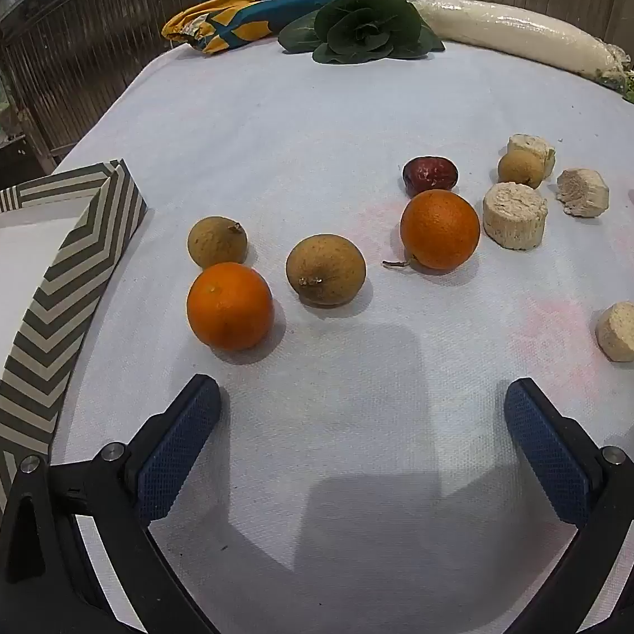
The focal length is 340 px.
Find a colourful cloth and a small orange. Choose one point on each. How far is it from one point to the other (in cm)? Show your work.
Colourful cloth: at (234, 16), depth ≈ 30.8 cm
Small orange: at (228, 301), depth ≈ 10.5 cm
Difference across the image ≈ 36.5 cm
Depth difference = 30.8 - 10.5 = 20.3 cm
Distance = √(difference across the image² + depth difference²) = √(36.5² + 20.3²) = 41.8 cm
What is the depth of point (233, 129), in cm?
21.2
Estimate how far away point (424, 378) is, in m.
0.12
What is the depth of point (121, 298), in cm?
13.3
